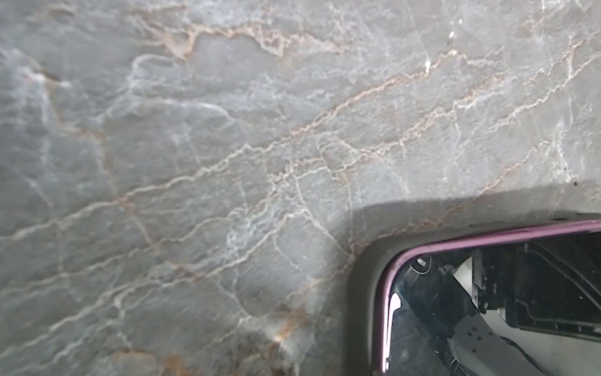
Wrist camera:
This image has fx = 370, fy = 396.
How far into the scene is the dark phone case at (358, 337), counting from the camera in inches? No need to be exact. Leave out the unit.
Answer: 4
How far into the scene is the surface at (18, 370), counting from the camera in inches? No need to be exact. Leave out the unit.
Answer: 3
How far into the scene is the surface at (433, 178), counting from the camera in inches? No need to be exact. Leave out the unit.
Answer: 5
How far into the scene is the surface at (154, 49), counting from the camera in inches? No need to be exact. Leave out the unit.
Answer: 3
How far into the scene is the surface at (39, 365), counting from the camera in inches? No need to be exact. Leave out the unit.
Answer: 3
How far into the scene is the surface at (232, 28), counting from the camera in inches? No need to be exact. Leave out the unit.
Answer: 4
